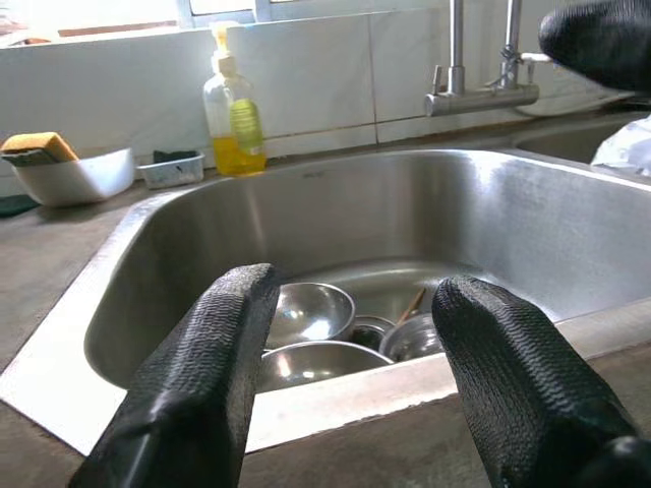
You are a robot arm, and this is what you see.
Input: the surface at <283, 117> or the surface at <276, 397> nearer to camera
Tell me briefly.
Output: The surface at <276, 397>, by the look of it.
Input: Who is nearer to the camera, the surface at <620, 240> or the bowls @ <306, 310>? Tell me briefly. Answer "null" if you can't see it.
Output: Going with the surface at <620, 240>.
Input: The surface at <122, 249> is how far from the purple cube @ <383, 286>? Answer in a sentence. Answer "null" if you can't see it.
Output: null
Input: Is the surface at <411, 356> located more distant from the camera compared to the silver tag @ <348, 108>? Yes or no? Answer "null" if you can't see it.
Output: null
